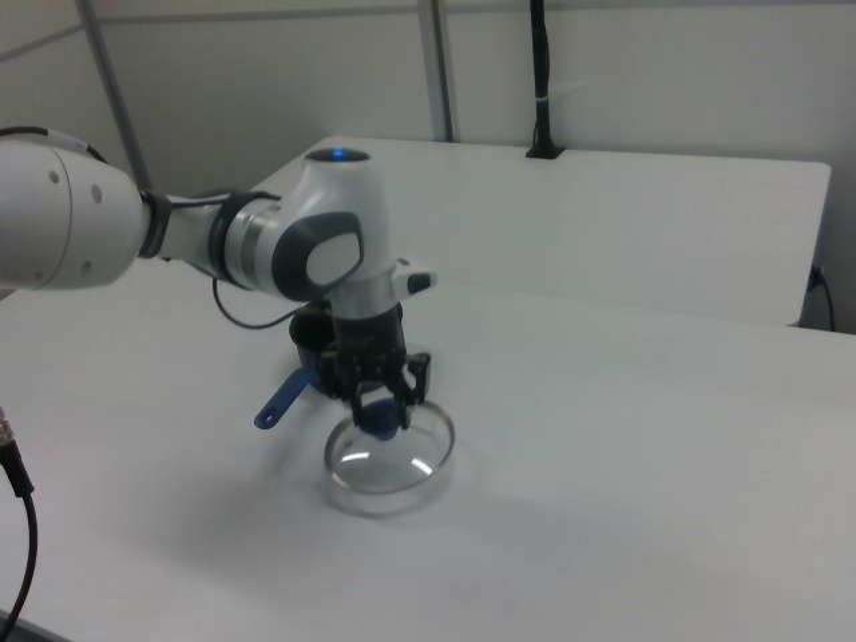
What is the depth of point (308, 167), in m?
0.816
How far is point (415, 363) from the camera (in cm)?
95.0
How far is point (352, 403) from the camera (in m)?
0.994
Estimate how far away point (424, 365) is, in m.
0.944
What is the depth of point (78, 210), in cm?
58.6
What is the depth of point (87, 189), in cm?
59.5
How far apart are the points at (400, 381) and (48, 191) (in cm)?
49.5
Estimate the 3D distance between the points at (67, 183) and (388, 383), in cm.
46.4
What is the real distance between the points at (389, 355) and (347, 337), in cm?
5.9
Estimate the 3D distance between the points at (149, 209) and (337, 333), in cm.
25.7
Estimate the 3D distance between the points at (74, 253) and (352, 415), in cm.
48.0
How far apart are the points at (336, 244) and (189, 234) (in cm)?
15.2
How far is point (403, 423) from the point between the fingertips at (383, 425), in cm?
3.6
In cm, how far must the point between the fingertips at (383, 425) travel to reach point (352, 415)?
4.1
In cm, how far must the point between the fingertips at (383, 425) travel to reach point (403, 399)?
6.4
